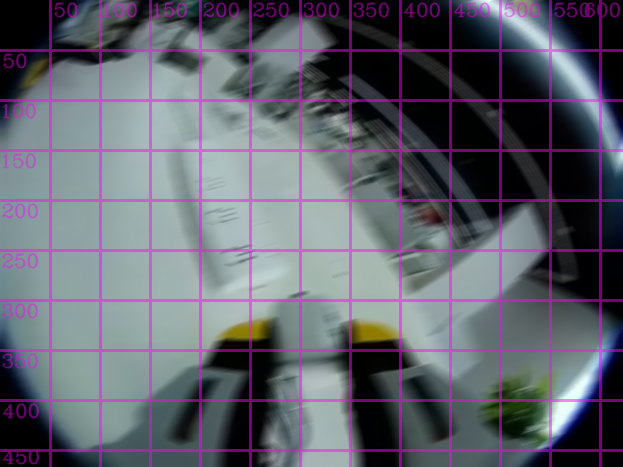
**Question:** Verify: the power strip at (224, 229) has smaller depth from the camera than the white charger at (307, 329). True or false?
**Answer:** False

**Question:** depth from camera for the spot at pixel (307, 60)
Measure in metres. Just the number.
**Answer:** 3.34

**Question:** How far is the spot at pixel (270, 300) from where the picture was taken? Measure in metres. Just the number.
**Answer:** 0.21

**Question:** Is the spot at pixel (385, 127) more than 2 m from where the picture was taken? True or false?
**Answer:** True

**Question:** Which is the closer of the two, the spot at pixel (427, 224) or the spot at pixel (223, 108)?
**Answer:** spot at pixel (223, 108)

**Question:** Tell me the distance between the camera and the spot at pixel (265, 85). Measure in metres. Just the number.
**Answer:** 2.96

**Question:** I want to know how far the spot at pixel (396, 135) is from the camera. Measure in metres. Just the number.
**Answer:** 3.67

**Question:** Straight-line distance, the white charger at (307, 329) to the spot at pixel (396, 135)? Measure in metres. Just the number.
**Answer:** 4.50

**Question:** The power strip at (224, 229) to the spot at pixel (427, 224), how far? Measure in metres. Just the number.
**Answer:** 4.28

